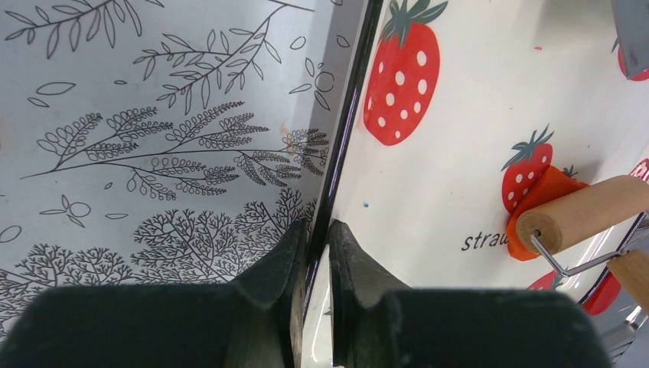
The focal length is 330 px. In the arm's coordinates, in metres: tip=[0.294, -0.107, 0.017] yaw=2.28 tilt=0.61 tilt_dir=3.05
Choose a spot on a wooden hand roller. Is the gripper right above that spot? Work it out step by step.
Wooden hand roller: at (564, 221)
Going straight down, the gripper lands at: (314, 221)
Offset right in the picture ≈ 0.157 m
Offset up in the picture ≈ -0.026 m
Picture right, in the arm's axes = (cos(yaw), sin(yaw)) = (cos(2.28), sin(2.28)) = (-0.651, 0.759)
Picture up, in the arm's axes = (-sin(yaw), cos(yaw)) = (-0.759, -0.651)
Move = offset right × picture right + offset up × picture up = 0.157 × (-0.651, 0.759) + (-0.026) × (-0.759, -0.651) = (-0.082, 0.136) m
New position = tip + move = (0.294, -0.107) + (-0.082, 0.136) = (0.212, 0.029) m
Length of the move = √((-0.082)² + 0.136²) = 0.159 m
Lined up (within 0.02 m)? 0.159 ≥ 0.02, so no
